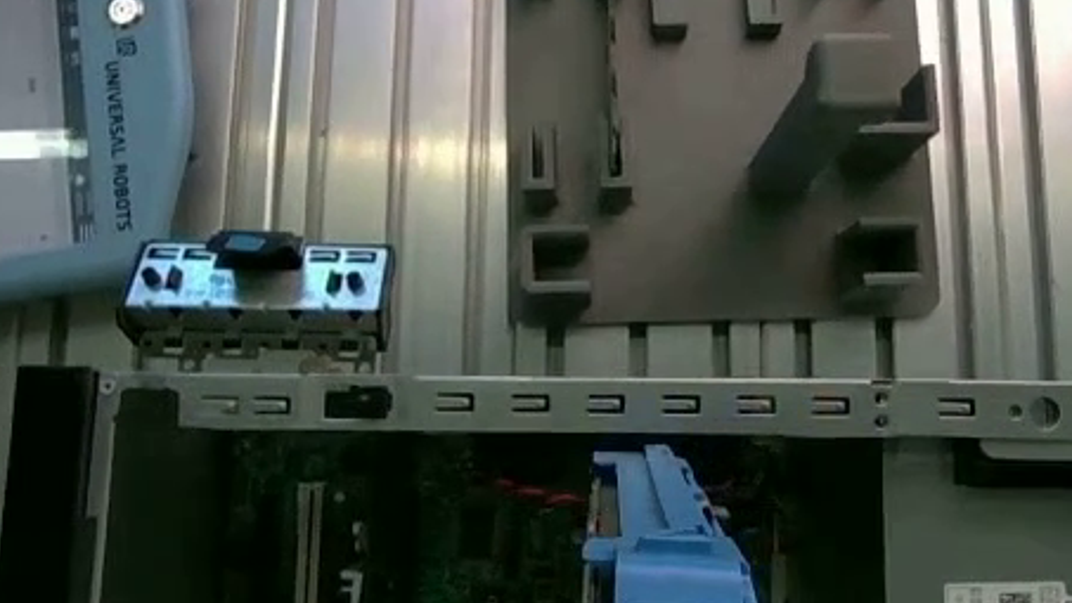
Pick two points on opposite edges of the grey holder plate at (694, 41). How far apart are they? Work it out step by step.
True span ≈ 20.2 cm
Opposite edges: (507, 107), (935, 99)
Span in the image = √((935 - 507)² + (107 - 99)²) = 428 px
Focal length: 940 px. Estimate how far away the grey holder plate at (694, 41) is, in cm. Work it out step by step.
Depth = focal length · true span / span in the image = 940 · 20.2 / 428 = 44.4 cm
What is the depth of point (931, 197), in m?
0.46
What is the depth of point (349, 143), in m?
0.46
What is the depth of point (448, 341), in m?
0.45
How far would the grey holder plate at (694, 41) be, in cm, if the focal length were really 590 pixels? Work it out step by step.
Depth = focal length · true span / span in the image = 590 · 20.2 / 428 = 27.8 cm
